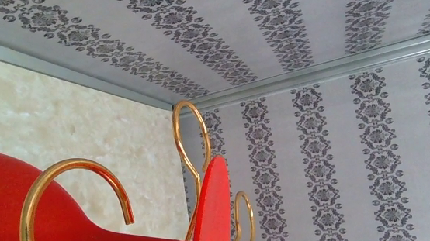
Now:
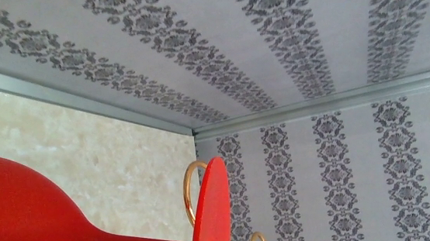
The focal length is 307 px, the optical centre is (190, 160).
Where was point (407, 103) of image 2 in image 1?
[383, 74]
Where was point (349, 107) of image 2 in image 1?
[328, 79]
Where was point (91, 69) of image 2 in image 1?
[64, 31]
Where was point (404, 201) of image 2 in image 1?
[379, 170]
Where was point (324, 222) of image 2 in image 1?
[304, 194]
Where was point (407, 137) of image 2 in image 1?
[383, 108]
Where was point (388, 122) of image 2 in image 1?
[365, 94]
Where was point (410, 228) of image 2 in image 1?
[384, 196]
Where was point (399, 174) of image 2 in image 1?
[374, 144]
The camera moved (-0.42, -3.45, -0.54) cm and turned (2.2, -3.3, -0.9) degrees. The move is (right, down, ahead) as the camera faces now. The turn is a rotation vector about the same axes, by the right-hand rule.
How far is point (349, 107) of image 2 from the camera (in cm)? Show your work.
Same point in image 1: (328, 79)
Lens distortion: small
Corrected for the turn = (328, 79) rotated by (-2.2, 3.3, 0.9) degrees = (350, 92)
Disparity in y = 92 − 107 = -15 px
Pixels from centre = 92 − 160 = -68 px
Depth = (focal length × move down − pixels from centre × move ahead) / disparity = (307 × (-3.45) − (-68) × (-0.54)) / (-15) = (-1059.15 − 36.72) / (-15) = -1095.87 / (-15) = 73.1 cm
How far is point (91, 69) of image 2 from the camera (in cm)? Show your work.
Same point in image 1: (64, 31)
Lens distortion: small
Corrected for the turn = (64, 31) rotated by (-2.2, 3.3, 0.9) degrees = (88, 45)
Disparity in y = 45 − 69 = -24 px
Pixels from centre = 45 − 160 = -115 px
Depth = (focal length × move down − pixels from centre × move ahead) / disparity = (307 × (-3.45) − (-115) × (-0.54)) / (-24) = (-1059.15 − 62.1) / (-24) = -1121.25 / (-24) = 46.7 cm
